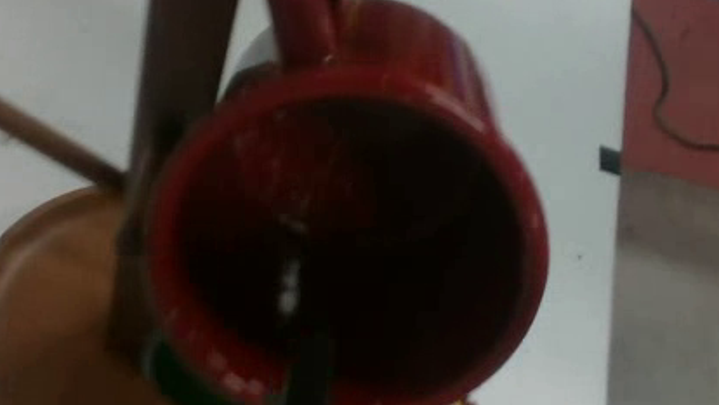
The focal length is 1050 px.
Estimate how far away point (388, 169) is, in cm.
33.3
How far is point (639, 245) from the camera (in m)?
1.29
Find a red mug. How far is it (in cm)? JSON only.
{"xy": [351, 197], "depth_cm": 34.1}
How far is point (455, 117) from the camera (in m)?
0.24
